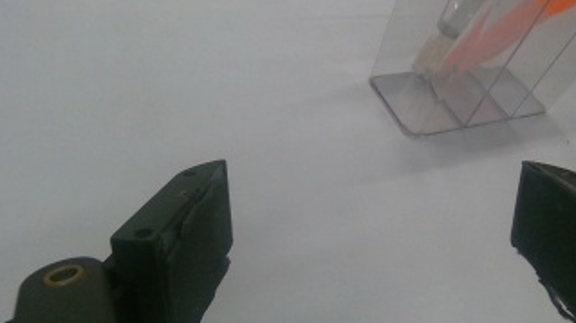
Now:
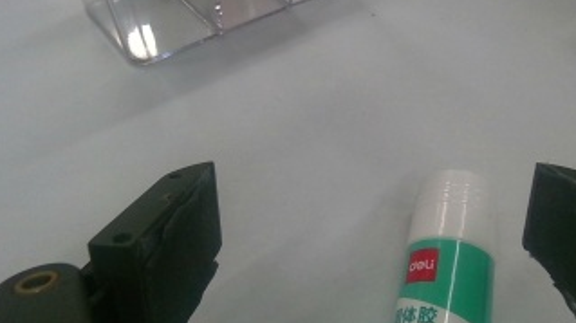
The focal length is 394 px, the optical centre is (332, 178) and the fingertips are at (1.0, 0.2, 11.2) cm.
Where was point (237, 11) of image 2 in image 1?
[474, 114]
